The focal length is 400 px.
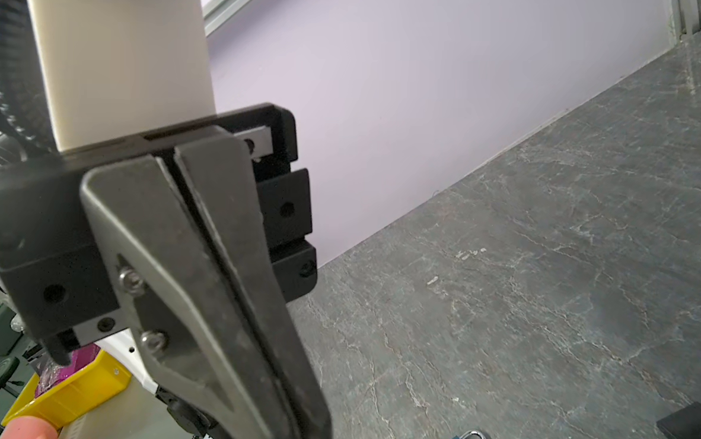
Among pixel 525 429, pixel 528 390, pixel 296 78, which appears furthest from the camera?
pixel 296 78

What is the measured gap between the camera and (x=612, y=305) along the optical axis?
394 mm

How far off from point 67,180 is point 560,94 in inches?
29.22

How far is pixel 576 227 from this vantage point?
1.573ft

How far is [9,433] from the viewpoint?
2.074 ft

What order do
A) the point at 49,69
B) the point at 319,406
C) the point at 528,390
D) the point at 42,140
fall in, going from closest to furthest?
the point at 319,406 < the point at 49,69 < the point at 42,140 < the point at 528,390

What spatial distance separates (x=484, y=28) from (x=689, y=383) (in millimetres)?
493

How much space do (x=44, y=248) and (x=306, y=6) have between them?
0.564m

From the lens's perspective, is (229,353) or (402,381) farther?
(402,381)

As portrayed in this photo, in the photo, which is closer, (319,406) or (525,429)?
(319,406)

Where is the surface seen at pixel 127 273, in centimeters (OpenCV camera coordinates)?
(-5.9, 1.3, 9.7)

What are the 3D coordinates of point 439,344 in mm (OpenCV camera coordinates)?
(94, 129, 448)

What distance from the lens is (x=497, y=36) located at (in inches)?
25.65

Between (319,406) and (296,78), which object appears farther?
(296,78)

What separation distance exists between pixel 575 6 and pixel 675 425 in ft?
1.829

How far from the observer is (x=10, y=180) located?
0.089 m

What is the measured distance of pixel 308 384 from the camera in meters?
0.073

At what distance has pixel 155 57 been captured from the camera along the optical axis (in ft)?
0.350

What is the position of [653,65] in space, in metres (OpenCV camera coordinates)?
(0.403, -0.192, 0.632)

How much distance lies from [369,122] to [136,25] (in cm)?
57.7

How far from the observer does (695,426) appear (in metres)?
0.291

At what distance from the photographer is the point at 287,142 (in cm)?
14.8

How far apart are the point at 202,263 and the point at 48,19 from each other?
65 millimetres
